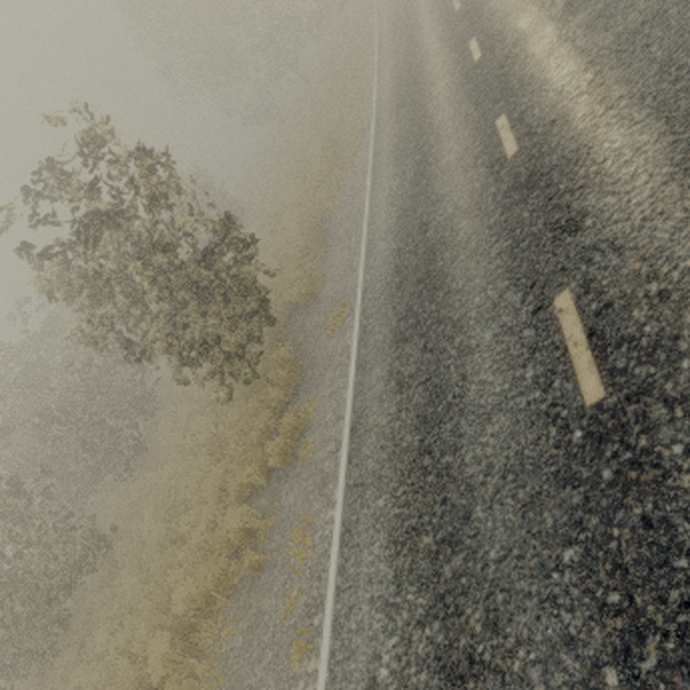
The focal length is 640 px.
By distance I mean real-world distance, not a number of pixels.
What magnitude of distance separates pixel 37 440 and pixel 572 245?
2025 cm

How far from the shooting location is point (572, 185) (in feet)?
23.5

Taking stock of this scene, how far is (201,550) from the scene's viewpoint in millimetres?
10942

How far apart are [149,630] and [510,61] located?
11.4 meters

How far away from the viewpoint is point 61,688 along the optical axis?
13.7 m

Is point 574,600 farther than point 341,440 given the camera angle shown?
No

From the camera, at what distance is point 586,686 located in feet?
12.3

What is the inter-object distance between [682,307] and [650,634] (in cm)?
238

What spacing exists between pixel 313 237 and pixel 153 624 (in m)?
9.74

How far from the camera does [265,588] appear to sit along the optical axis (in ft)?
28.3

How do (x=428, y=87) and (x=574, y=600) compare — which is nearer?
(x=574, y=600)

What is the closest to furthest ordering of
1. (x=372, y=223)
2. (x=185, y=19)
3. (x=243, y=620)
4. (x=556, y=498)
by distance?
(x=556, y=498) < (x=243, y=620) < (x=372, y=223) < (x=185, y=19)

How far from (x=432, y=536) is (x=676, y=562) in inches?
95.2

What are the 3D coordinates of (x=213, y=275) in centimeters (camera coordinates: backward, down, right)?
(-1075, -113, -223)

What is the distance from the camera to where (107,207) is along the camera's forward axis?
399 inches

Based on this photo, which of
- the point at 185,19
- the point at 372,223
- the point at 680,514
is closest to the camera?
the point at 680,514

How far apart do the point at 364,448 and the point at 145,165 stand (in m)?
5.65

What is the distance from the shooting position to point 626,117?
703 centimetres

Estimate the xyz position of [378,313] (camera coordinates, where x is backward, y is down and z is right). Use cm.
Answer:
(-1019, -46, 49)

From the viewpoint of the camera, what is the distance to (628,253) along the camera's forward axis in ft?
18.7

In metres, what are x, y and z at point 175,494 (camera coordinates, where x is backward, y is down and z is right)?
(-15.31, 3.67, -4.16)

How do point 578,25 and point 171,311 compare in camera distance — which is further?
point 171,311

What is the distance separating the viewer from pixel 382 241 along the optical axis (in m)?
12.1
